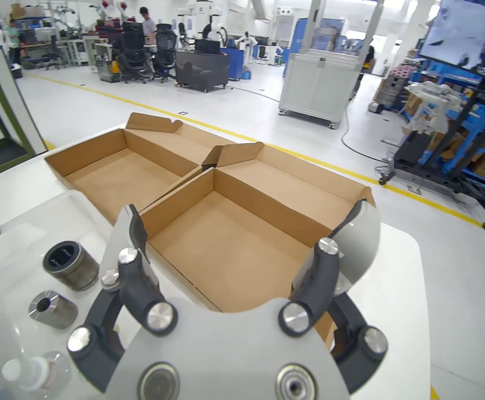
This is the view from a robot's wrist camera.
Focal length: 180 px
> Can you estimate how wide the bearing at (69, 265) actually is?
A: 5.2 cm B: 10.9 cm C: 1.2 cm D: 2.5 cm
A
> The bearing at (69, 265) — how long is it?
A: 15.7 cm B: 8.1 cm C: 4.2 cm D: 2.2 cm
B
